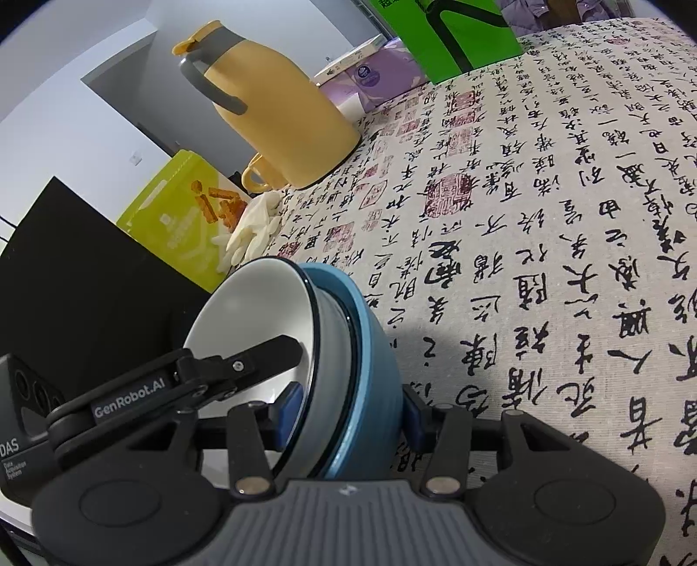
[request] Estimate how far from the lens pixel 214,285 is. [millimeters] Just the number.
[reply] 475
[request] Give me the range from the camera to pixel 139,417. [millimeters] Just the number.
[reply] 101
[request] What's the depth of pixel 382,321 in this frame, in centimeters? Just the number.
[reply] 22.2
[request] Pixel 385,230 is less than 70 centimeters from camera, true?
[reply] Yes.
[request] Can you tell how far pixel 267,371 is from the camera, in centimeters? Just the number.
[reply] 14.0
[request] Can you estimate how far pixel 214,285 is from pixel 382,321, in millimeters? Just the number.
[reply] 348
